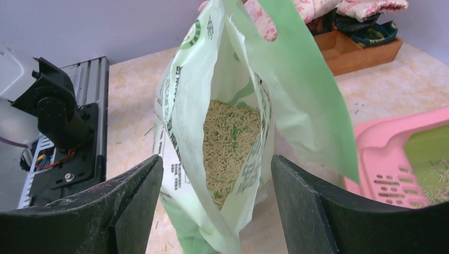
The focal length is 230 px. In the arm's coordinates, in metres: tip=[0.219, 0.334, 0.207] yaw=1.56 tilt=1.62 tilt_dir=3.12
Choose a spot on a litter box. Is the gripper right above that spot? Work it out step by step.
Litter box: at (401, 142)
Going straight down, the gripper lands at: (234, 249)
Offset right in the picture ≈ 0.194 m
Offset up in the picture ≈ 0.073 m
Picture right, in the arm's axes = (cos(yaw), sin(yaw)) = (cos(1.56), sin(1.56)) = (0.011, 1.000)
Picture up, in the arm's axes = (-sin(yaw), cos(yaw)) = (-1.000, 0.011)
Move = offset right * picture right + offset up * picture up = 0.194 * (0.011, 1.000) + 0.073 * (-1.000, 0.011) = (-0.071, 0.195) m
New position = tip + move = (0.219, 0.334) + (-0.071, 0.195) = (0.148, 0.529) m
Distance to move = sqrt((-0.071)^2 + 0.195^2) = 0.208 m
Lined up (within 0.02 m)? 0.208 >= 0.02, so no
